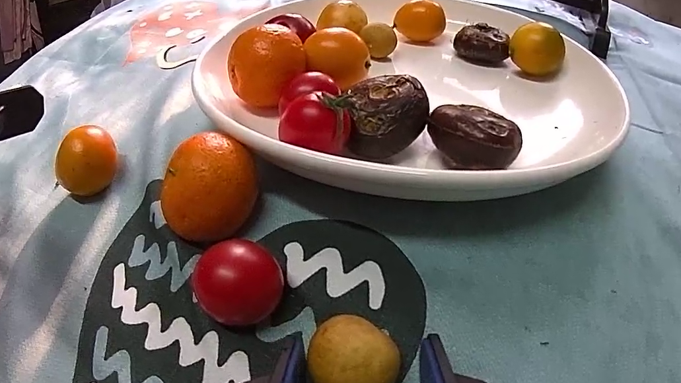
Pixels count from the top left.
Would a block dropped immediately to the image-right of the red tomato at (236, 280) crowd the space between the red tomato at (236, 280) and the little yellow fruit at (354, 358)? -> Yes
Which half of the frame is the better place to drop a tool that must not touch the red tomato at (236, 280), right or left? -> Right
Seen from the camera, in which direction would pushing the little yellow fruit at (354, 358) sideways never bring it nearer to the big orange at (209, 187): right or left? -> Right
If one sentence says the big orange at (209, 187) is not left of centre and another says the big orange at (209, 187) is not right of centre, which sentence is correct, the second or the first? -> The second
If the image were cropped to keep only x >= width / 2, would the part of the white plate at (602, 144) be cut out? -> No
